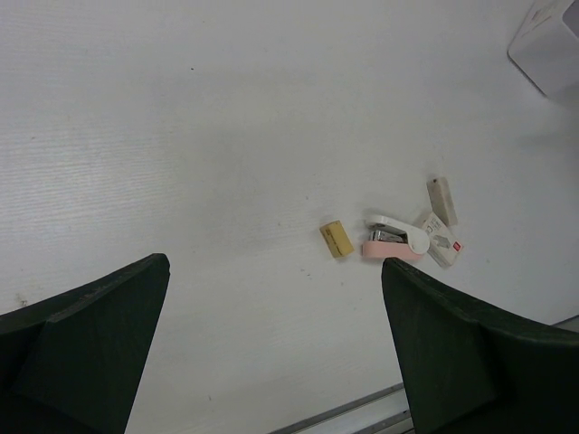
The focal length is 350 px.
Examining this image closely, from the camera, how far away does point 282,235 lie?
0.324 m

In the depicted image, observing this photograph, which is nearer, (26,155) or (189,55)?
(26,155)

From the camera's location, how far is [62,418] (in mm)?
82

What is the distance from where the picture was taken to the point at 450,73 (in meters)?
0.435

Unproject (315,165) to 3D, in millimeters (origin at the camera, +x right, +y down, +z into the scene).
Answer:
(29, -56, 348)

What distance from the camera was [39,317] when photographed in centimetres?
8.1

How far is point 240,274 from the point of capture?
0.305 m

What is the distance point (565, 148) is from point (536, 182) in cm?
9.0

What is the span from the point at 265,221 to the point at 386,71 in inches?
9.09

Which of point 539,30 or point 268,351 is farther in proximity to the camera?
point 539,30

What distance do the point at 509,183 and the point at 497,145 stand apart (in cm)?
5.1

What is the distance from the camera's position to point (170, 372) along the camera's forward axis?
27.4 centimetres

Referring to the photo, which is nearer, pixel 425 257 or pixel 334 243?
pixel 334 243

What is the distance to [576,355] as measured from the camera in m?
0.050

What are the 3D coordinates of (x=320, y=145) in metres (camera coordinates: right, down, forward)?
(0.035, -0.078, 0.354)

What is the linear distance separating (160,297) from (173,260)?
15.3cm

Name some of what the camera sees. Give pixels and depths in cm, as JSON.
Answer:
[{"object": "tan block", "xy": [335, 239], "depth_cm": 32.3}, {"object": "cream block", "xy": [442, 200], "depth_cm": 37.5}, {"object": "white container", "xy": [551, 50], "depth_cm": 44.2}, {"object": "white-pink stapler", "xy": [397, 237], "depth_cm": 34.4}]

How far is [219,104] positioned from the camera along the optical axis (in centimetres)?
32.5
